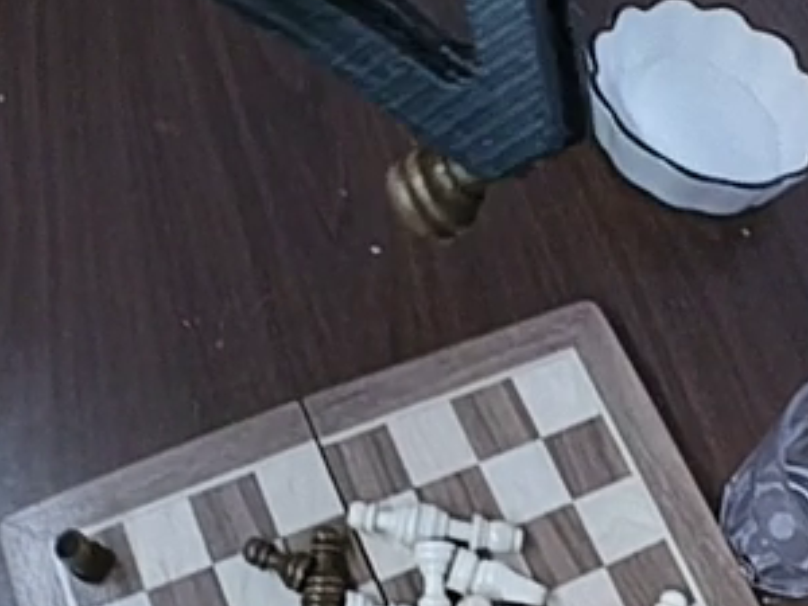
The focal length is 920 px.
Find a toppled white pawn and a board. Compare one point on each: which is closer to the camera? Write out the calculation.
Toppled white pawn: pixel (478, 577), depth ≈ 34.9 cm
Board: pixel (531, 424), depth ≈ 39.2 cm
Compare the depths: 34.9 < 39.2
Closer to the camera: toppled white pawn
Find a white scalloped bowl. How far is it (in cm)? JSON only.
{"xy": [712, 122], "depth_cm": 49.4}
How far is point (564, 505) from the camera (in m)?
0.380
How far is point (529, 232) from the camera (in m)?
0.461
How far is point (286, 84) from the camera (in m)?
0.488
